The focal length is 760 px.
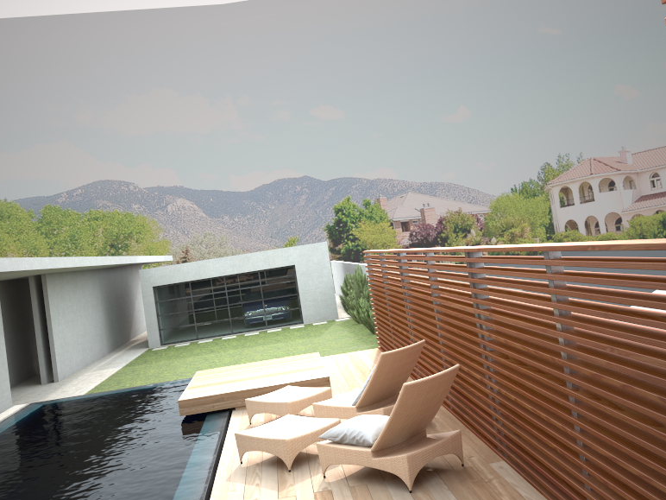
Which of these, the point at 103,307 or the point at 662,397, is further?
the point at 103,307

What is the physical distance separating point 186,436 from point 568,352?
566cm

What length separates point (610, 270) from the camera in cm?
3625

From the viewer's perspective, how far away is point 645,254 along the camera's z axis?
142 ft

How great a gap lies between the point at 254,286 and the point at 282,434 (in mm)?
20416

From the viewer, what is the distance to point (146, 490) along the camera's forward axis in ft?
23.3

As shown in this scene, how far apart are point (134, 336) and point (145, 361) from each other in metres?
9.66

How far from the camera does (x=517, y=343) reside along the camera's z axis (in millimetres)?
5546

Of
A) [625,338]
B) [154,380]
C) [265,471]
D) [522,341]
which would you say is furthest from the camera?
[154,380]

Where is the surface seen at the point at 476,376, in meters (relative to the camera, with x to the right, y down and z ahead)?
(1.25, 1.09, 6.87)

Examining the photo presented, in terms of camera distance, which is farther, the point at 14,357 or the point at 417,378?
the point at 14,357

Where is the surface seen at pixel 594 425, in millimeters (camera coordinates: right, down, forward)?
(1473, 980, 4479)

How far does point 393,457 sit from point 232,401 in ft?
14.6

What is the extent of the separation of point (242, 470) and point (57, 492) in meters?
1.83

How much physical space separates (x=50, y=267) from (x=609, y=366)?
14.5 m

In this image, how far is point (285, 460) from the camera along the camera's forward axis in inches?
275

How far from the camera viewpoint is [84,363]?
23.8m

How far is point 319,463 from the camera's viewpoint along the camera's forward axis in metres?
7.12

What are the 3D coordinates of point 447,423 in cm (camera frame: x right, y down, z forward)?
(114, 173, 789)

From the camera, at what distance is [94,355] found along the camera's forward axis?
25225mm

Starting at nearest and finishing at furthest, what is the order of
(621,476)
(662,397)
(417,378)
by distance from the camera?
(662,397)
(621,476)
(417,378)

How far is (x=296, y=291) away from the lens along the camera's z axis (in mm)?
27617
